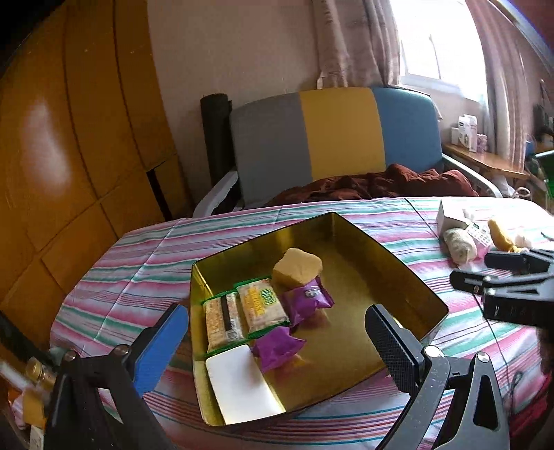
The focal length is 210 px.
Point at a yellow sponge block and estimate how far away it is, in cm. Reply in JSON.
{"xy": [297, 267], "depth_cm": 31.0}
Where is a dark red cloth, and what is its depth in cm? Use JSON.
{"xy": [374, 183], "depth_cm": 80.7}
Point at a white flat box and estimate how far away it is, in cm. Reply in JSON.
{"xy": [242, 384], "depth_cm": 18.6}
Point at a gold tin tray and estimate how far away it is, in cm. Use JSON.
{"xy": [398, 267], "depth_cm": 24.8}
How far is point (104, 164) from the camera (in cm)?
68.2
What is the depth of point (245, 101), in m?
1.08
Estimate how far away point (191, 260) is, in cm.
44.3
